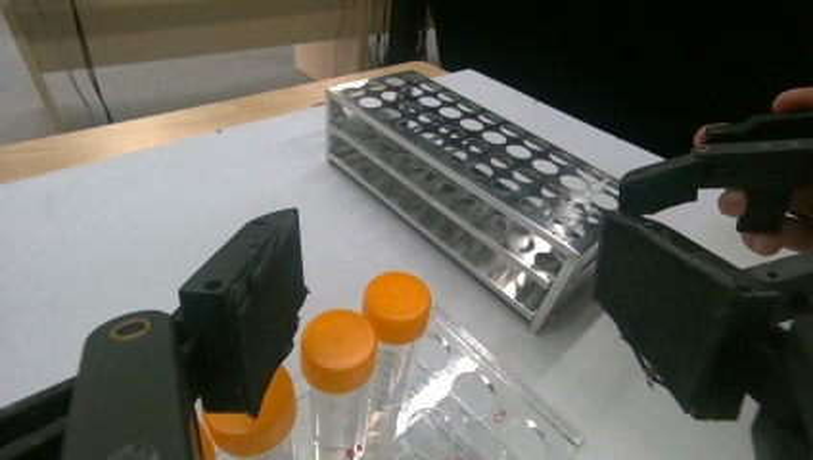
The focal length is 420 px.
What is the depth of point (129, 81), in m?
1.922
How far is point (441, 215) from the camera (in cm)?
31.7
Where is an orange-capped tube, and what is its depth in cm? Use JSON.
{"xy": [336, 351], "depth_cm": 10.9}
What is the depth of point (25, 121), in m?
1.630
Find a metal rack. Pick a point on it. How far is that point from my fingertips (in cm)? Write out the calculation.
Where the fingertips would meet: pixel (443, 237), depth ≈ 11.2 cm
Metal rack: pixel (501, 196), depth ≈ 26.0 cm
Ahead = object depth - fingertip depth = 26.0 - 11.2 = 14.8 cm
Right of the fingertips ≈ 4.9 cm
Down from the fingertips ≈ -2.3 cm
Total distance = √(ahead² + right² + down²) = √(14.8² + 4.9² + (-2.3)²) = 15.8 cm
